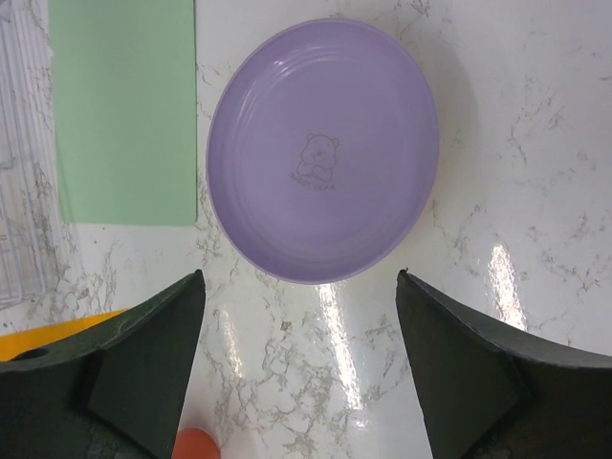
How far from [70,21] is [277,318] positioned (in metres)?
0.43

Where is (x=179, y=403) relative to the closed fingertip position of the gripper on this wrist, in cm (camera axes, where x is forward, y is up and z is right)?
(-3.0, -3.5, -3.8)

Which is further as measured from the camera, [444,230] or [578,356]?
[444,230]

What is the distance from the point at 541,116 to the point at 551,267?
10.7 centimetres

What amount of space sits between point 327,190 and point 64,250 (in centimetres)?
36.4

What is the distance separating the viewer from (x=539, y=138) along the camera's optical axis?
26.1 centimetres

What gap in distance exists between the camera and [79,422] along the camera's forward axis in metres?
0.07

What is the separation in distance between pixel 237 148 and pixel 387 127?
0.14m

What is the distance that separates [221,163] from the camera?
0.34 meters

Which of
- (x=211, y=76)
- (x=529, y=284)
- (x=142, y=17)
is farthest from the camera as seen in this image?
(x=142, y=17)

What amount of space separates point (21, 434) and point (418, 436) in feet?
1.04

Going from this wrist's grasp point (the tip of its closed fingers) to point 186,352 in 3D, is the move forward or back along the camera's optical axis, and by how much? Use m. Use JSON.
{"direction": "back", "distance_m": 0.023}

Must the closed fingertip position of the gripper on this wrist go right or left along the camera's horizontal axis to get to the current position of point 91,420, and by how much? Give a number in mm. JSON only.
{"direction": "left", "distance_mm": 39}

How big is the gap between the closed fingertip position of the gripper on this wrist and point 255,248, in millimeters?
175

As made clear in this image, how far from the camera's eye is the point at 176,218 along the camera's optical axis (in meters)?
0.40

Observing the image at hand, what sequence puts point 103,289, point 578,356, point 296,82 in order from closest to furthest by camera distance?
point 578,356, point 296,82, point 103,289

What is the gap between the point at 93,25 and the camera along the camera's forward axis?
0.42 meters

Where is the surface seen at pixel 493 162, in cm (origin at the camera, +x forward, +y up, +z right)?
(27.3, 5.0, 13.9)

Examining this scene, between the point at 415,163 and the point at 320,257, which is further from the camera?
the point at 320,257

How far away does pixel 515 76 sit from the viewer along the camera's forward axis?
0.26 meters

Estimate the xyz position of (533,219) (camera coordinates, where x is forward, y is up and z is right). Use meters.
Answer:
(0.265, 0.008, 0.164)

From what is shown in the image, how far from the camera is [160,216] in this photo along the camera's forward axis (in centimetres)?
40.4

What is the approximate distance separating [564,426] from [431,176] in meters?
0.21

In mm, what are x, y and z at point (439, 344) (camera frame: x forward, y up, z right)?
(102, -31, 37)

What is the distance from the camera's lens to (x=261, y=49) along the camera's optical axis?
0.30 m

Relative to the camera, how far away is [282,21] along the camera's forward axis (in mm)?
333

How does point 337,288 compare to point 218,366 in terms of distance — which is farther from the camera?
point 218,366
